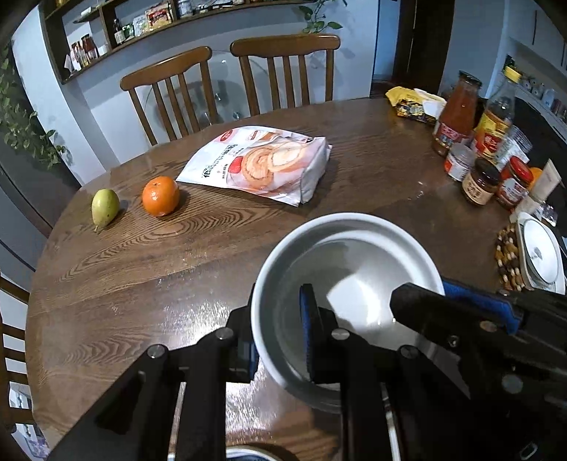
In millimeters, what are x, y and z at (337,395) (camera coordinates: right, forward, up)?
(22, 72, -67)

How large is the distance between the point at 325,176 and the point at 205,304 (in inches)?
9.70

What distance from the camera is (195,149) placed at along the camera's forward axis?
40.6 cm

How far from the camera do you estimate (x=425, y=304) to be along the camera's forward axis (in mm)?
71

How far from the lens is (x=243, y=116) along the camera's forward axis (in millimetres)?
1219

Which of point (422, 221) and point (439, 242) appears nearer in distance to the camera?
point (439, 242)

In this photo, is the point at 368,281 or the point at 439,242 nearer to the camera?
the point at 368,281

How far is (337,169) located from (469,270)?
25.4 centimetres

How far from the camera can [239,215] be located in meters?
0.303

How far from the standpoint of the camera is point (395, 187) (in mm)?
316

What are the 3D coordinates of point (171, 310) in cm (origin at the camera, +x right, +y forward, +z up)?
(-13.3, 23.3, -9.4)

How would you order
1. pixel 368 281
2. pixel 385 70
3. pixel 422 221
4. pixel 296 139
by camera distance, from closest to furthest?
pixel 368 281, pixel 422 221, pixel 296 139, pixel 385 70

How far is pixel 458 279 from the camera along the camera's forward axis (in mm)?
224

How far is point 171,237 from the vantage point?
29.1cm

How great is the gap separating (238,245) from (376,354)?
229mm

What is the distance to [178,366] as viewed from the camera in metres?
0.064

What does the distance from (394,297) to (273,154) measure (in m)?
0.244

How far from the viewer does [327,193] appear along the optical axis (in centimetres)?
31.5

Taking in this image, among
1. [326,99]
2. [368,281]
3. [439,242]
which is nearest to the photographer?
[368,281]

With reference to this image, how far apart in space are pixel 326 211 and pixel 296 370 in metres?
0.235

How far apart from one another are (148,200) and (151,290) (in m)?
0.125

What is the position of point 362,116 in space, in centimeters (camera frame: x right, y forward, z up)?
(17.9, 44.4, 26.0)

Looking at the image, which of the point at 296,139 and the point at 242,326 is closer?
the point at 242,326
